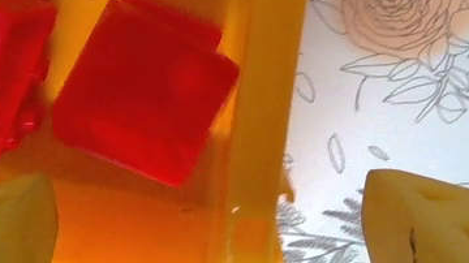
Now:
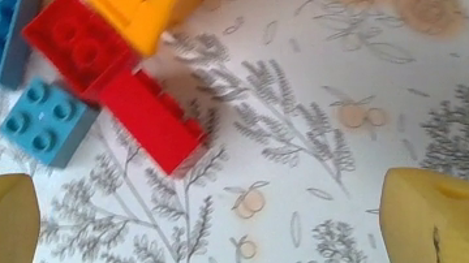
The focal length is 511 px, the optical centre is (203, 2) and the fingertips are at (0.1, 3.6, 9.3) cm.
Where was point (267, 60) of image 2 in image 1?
[354, 193]
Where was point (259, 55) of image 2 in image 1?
[340, 191]
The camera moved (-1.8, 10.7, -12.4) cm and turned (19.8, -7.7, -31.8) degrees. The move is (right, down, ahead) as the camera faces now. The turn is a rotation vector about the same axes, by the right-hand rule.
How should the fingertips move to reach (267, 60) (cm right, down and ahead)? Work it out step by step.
In image 1: (354, 193)
Lens distortion: small
Corrected for the turn = (354, 193) rotated by (-19.8, 7.7, 31.8) degrees = (257, 537)
Disparity in y = 537 − 60 = 477 px
Pixels from centre = 537 − 2 = 535 px
Depth = (focal length × move down − pixels from centre × move ahead) ÷ disparity = (511 × 10.7 − 535 × (-12.4)) ÷ 477 = (5467.7 − (-6634)) ÷ 477 = 12101.7 ÷ 477 = 25.4 cm
Right of the camera = (x − centre x) × depth ÷ focal length = (267 − 203) × 25.4 ÷ 511 = 3.2 cm
Down from the camera = (y − centre y) × depth ÷ focal length = (60 − 2) × 25.4 ÷ 511 = 2.9 cm
Offset = (right, down, depth) − fingertips = (3.2, 2.9, 25.4) − (0.1, 3.6, 9.3) = (3.1, -0.7, 16.1) cm
Between the fingers? no
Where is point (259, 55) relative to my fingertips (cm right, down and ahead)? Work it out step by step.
In image 1: (340, 191)
Lens distortion: small
Corrected for the turn = (340, 191) rotated by (-19.8, 7.7, 31.8) degrees = (243, 521)
Disparity in y = 521 − 55 = 466 px
Pixels from centre = 521 − 2 = 519 px
Depth = (focal length × move down − pixels from centre × move ahead) ÷ disparity = (511 × 10.7 − 519 × (-12.4)) ÷ 466 = (5467.7 − (-6435.6)) ÷ 466 = 11903.3 ÷ 466 = 25.5 cm
Right of the camera = (x − centre x) × depth ÷ focal length = (259 − 203) × 25.5 ÷ 511 = 2.8 cm
Down from the camera = (y − centre y) × depth ÷ focal length = (55 − 2) × 25.5 ÷ 511 = 2.6 cm
Offset = (right, down, depth) − fingertips = (2.8, 2.6, 25.5) − (0.1, 3.6, 9.3) = (2.7, -1.0, 16.2) cm
Between the fingers? no
